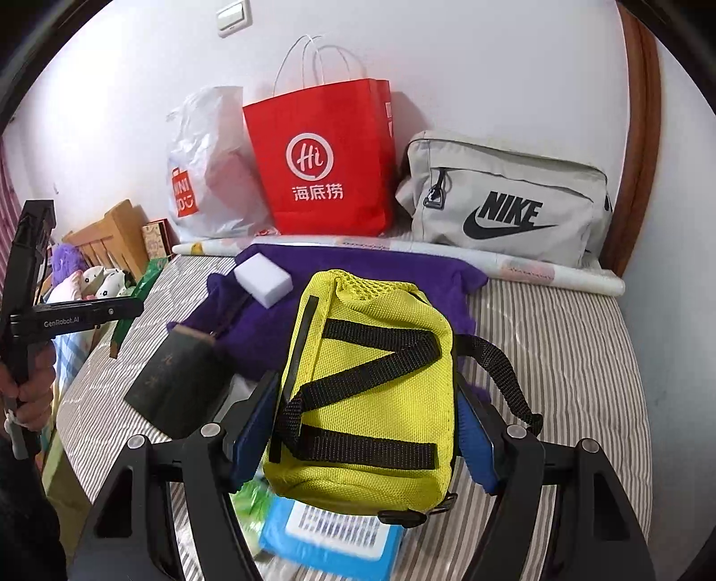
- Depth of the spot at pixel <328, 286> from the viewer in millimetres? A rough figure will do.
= 124
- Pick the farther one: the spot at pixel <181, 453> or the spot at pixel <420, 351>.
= spot at pixel <420, 351>
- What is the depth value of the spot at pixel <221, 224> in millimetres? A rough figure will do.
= 475
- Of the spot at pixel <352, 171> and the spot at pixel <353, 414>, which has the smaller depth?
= spot at pixel <353, 414>
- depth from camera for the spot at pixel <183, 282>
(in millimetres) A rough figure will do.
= 463
